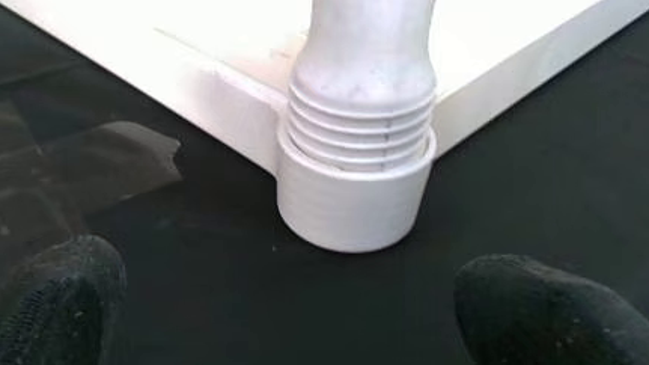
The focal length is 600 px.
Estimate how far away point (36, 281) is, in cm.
8.0
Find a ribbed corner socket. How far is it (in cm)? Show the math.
Pixel: (356, 159)
Opposite edges: (292, 66), (433, 75)
Apparent span = sqrt((433 - 292)^2 + (75 - 66)^2) = 141 px
Real span ≈ 4.0 cm
Depth = focal length * real span / apparent span = 600 * 4.0 / 141 = 17.0 cm
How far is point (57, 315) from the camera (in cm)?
7.6
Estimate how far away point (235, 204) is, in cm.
21.5
